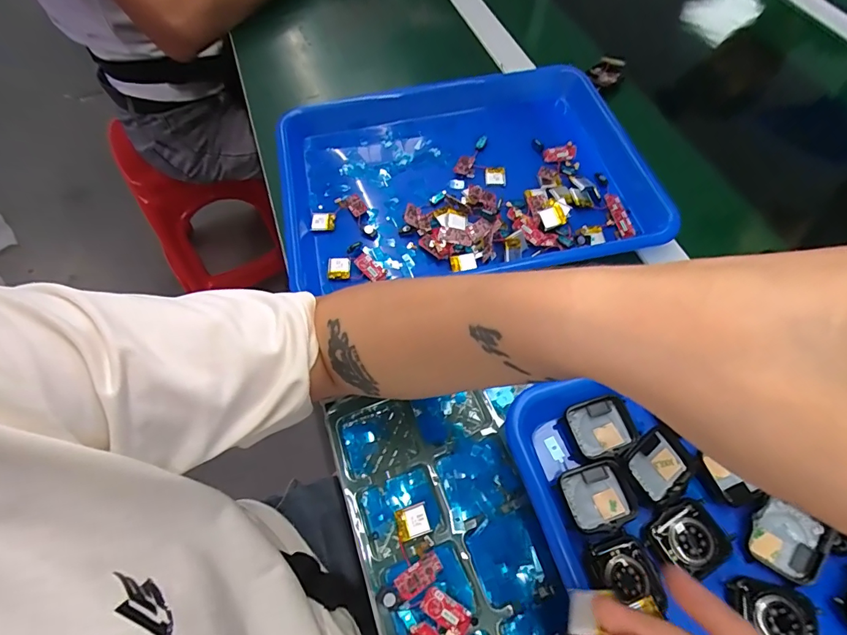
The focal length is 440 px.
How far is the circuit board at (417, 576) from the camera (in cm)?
26.3
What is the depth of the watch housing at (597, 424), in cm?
28.6
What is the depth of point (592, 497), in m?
0.261
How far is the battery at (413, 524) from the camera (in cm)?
27.7
